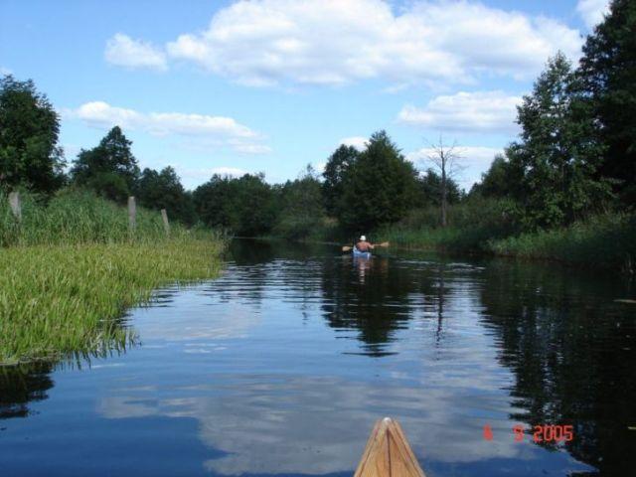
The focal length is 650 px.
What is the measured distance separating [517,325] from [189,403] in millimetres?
7134

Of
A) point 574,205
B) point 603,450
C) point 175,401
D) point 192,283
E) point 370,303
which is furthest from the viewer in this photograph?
point 574,205

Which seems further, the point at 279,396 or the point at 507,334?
the point at 507,334

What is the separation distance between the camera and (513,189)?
39.9 meters

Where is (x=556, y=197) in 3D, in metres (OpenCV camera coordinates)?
(13.40, -2.31, 36.59)

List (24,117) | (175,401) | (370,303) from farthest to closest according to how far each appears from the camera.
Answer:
(24,117) → (370,303) → (175,401)

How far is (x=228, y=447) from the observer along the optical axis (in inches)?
212

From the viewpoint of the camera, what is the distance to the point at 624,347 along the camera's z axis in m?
9.66

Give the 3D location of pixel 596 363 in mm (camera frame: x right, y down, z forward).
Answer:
(3650, 1633, 8547)

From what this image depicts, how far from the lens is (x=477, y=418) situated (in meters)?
6.20

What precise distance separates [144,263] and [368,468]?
15.5 meters

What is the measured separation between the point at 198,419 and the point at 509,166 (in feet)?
118

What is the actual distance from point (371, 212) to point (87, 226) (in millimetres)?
41706

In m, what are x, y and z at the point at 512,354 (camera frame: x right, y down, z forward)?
(2.72, 1.62, 9.15)

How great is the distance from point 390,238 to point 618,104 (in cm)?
2427

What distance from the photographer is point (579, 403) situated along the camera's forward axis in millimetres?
6625

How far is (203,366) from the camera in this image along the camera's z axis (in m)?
8.26

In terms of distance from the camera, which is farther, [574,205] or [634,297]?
[574,205]

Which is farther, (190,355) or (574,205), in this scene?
(574,205)

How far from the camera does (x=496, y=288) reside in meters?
18.6

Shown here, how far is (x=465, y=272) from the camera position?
80.7 feet

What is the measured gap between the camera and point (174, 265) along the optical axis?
19688 millimetres

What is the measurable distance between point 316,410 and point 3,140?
86.5ft
